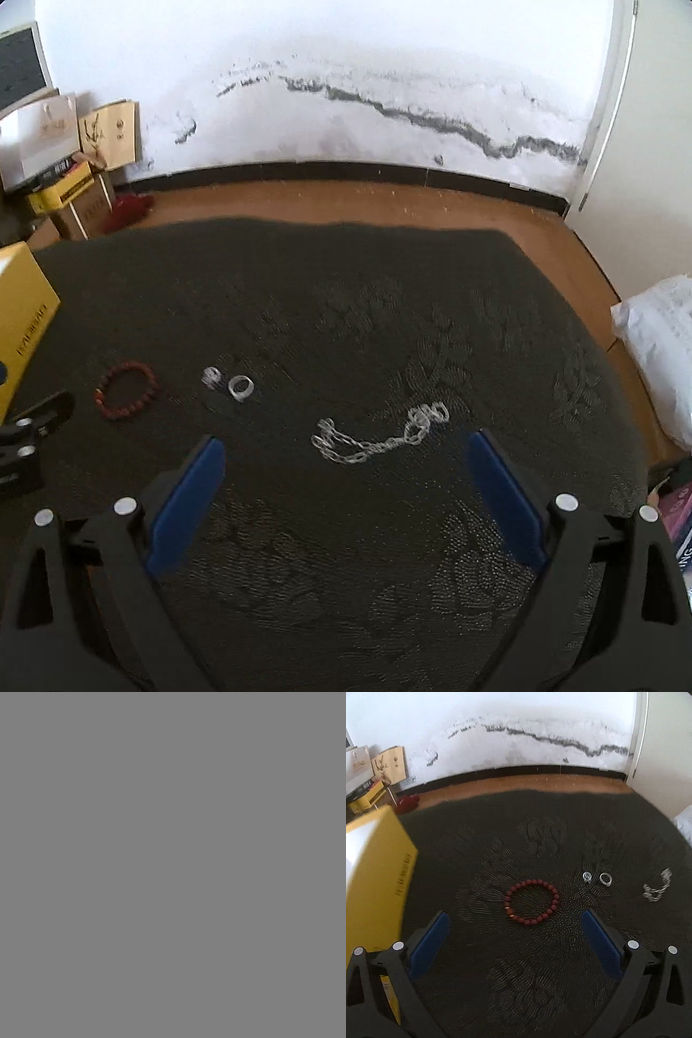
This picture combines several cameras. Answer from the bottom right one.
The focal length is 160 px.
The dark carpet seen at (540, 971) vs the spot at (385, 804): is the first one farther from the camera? No.
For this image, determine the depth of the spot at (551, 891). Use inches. Roughly 8.2 inches.
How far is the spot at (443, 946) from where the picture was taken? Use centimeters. Roughly 16.8 centimeters.
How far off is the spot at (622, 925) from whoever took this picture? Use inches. Roughly 6.9 inches.
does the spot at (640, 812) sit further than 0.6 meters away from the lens No.
